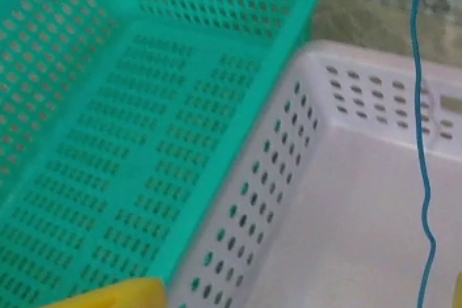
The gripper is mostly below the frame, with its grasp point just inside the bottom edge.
Operator: left or right to line up w/ the teal perforated plastic basket at [62, 147]? Reply in plain English.
Robot: Going by the photo, left.
Operator: Is the teal perforated plastic basket at [62, 147] still farther away than 100 millimeters along the line the tool tip is pointing? Yes or no?
Robot: Yes
